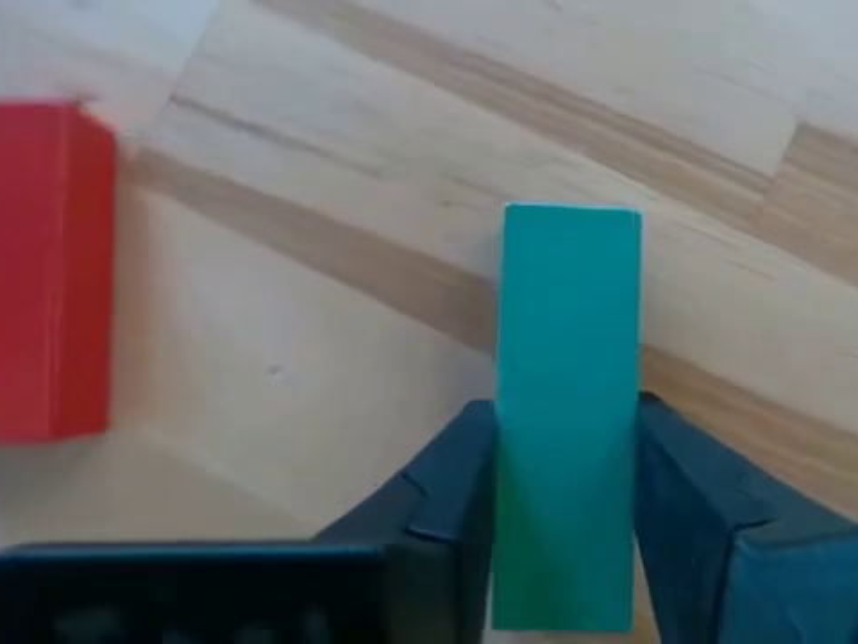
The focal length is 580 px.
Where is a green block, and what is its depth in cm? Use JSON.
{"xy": [571, 403], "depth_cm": 9.2}
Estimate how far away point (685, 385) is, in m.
0.113
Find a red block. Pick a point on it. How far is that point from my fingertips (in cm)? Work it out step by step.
Where the fingertips would meet: at (559, 422), depth ≈ 10.9 cm
Red block: at (9, 269), depth ≈ 9.9 cm
Ahead = object depth − fingertip depth = 9.9 − 10.9 = -1.0 cm
Right of the fingertips ≈ -9.6 cm
Down from the fingertips ≈ -2.8 cm
Total distance = √(ahead² + right² + down²) = √((-1.0)² + (-9.6)² + (-2.8)²) = 10.0 cm
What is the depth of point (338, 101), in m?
0.116
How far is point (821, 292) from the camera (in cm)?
11.4
